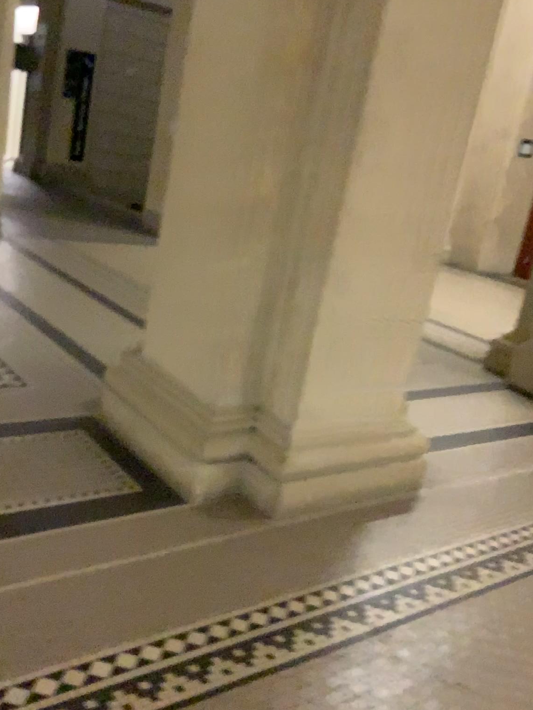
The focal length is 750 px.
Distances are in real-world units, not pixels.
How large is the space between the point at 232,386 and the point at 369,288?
555mm

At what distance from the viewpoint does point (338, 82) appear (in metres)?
2.20

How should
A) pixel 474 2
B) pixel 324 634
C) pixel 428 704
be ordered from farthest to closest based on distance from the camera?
pixel 474 2
pixel 324 634
pixel 428 704

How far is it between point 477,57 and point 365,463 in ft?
4.60

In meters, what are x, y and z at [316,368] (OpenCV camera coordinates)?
(0.16, 0.04, 2.46)

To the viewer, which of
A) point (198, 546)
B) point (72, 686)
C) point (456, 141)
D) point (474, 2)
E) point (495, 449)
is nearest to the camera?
point (72, 686)

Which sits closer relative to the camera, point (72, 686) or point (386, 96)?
point (72, 686)

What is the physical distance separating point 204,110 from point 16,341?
1728mm

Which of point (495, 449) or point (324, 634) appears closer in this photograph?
point (324, 634)

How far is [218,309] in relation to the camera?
2.43 m

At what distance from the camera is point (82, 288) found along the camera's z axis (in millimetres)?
4828

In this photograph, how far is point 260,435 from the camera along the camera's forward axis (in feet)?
8.17

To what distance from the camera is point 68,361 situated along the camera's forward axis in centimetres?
349

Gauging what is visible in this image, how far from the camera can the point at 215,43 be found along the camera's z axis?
7.73 ft

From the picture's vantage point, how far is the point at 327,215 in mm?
2288

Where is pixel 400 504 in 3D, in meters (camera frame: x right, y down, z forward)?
(0.47, 0.53, 2.68)

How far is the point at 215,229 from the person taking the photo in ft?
7.88

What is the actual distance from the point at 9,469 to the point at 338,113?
1.50m

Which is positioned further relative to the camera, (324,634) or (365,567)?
(365,567)

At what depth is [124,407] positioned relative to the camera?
271cm

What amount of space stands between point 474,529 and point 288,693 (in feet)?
3.79

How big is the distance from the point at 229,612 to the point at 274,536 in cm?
44

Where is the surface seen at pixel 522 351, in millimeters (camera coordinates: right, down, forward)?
(1502, -23, 4436)
